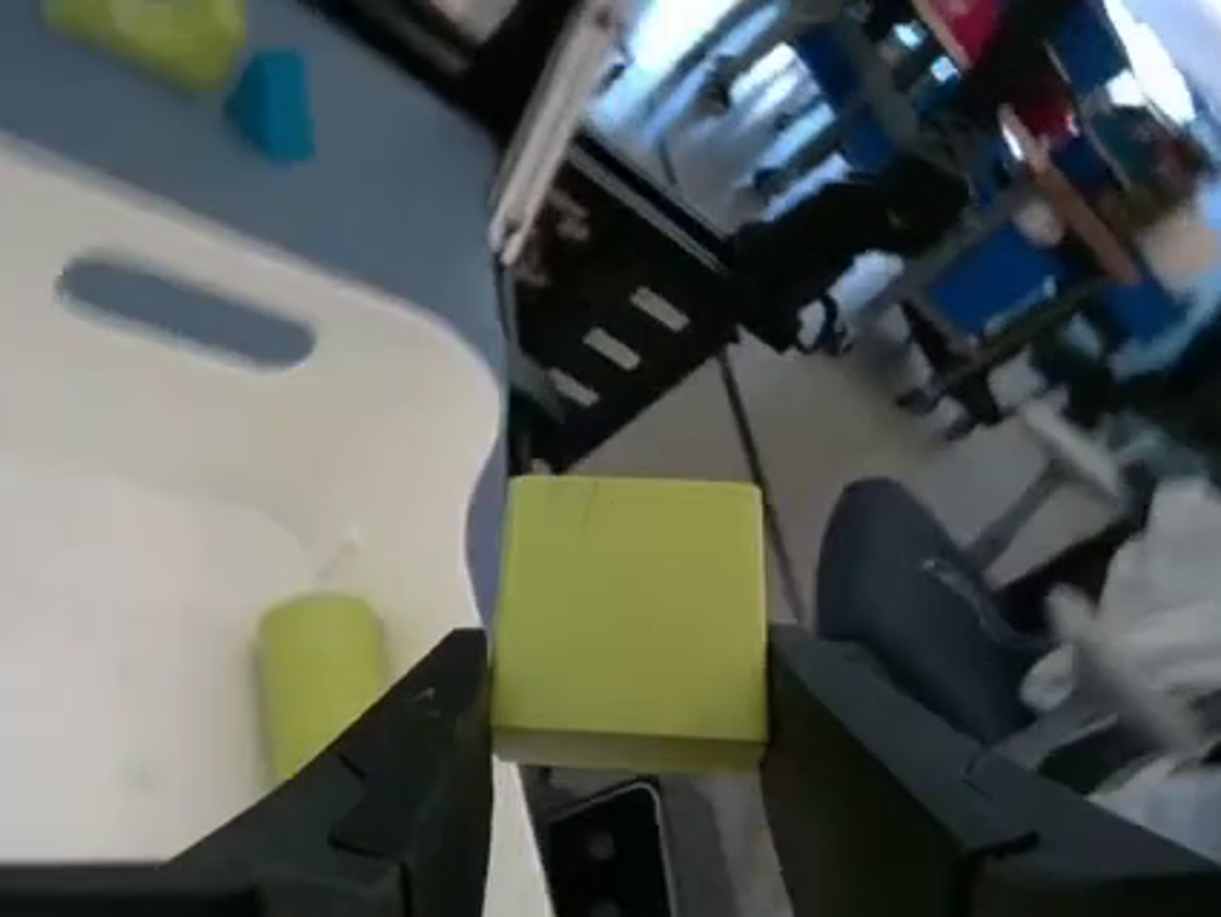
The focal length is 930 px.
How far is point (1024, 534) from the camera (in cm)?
163.4
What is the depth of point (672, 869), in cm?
22.5
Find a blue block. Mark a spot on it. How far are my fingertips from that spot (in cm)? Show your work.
Where the fingertips would meet: at (615, 687), depth ≈ 11.0 cm
Blue block: at (270, 98), depth ≈ 35.2 cm
Ahead = object depth - fingertip depth = 35.2 - 11.0 = 24.2 cm
Right of the fingertips ≈ -10.9 cm
Down from the fingertips ≈ -18.2 cm
Distance = √(ahead² + right² + down²) = √(24.2² + (-10.9)² + (-18.2)²) = 32.2 cm
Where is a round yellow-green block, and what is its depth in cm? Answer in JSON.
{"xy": [322, 649], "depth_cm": 21.3}
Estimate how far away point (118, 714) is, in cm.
20.0
